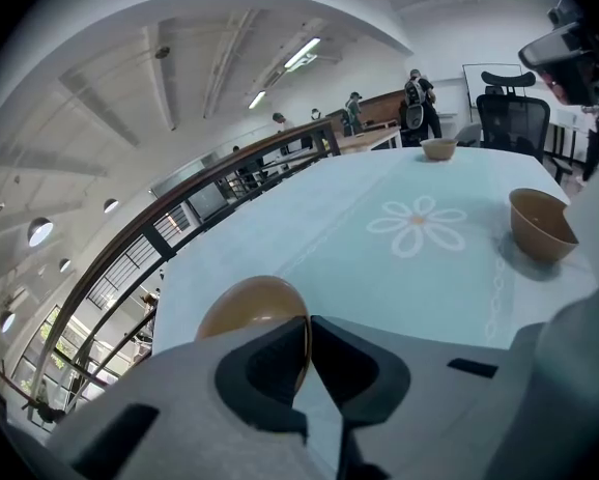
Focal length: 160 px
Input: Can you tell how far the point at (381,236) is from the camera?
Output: 21.5 cm
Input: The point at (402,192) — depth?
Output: 28.4 cm
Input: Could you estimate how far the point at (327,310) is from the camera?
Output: 16.3 cm
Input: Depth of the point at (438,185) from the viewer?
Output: 25.1 cm
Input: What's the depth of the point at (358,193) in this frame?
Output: 35.3 cm
